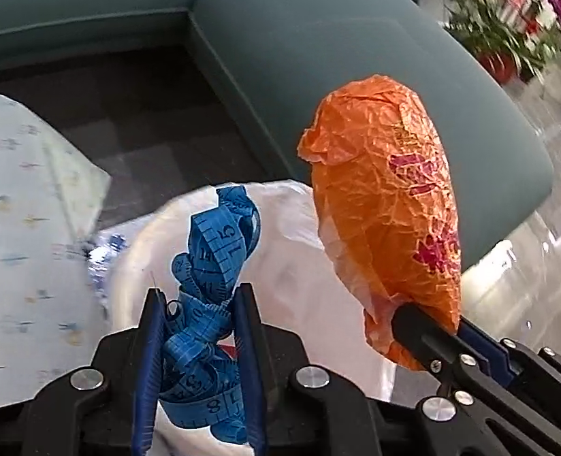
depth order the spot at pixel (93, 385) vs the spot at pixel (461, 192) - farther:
the spot at pixel (461, 192)
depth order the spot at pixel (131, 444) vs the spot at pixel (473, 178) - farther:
the spot at pixel (473, 178)
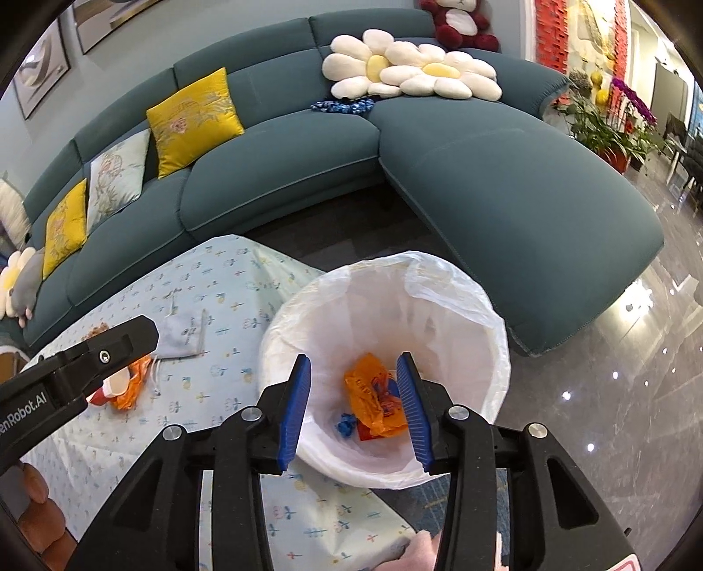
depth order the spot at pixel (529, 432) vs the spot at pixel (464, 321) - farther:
the spot at pixel (464, 321)
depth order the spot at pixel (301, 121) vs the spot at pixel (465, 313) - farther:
the spot at pixel (301, 121)
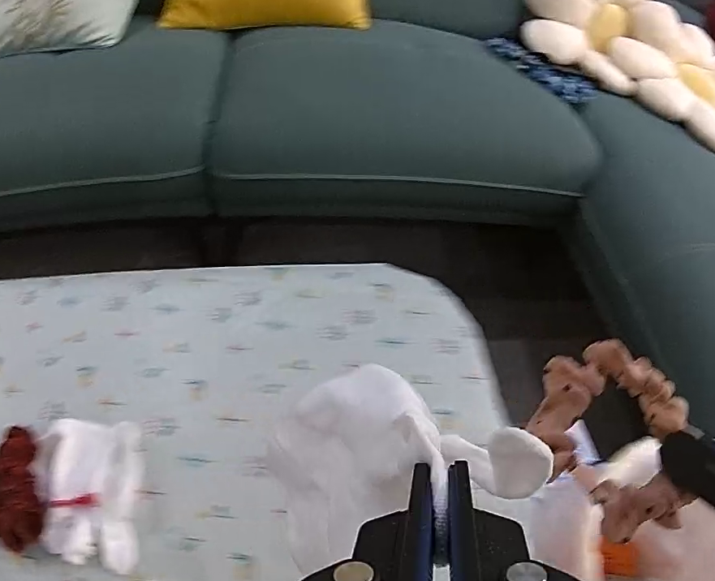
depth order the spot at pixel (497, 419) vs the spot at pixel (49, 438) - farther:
the spot at pixel (497, 419)
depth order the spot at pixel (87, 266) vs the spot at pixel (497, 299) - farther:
the spot at pixel (497, 299)
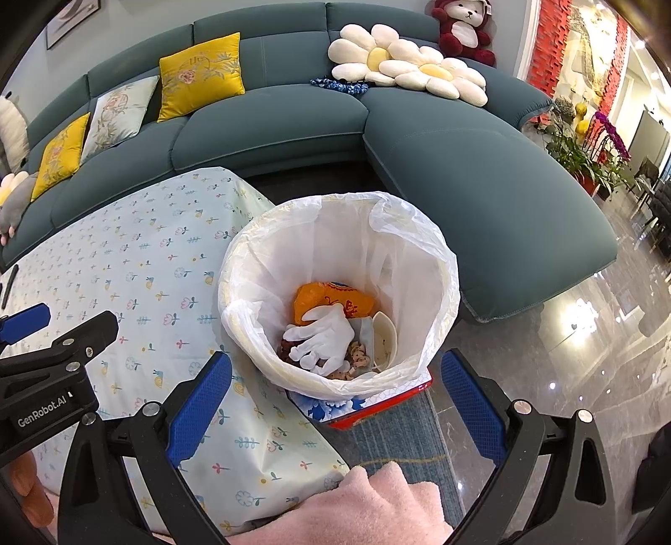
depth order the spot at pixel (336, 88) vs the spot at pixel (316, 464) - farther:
the spot at pixel (336, 88)
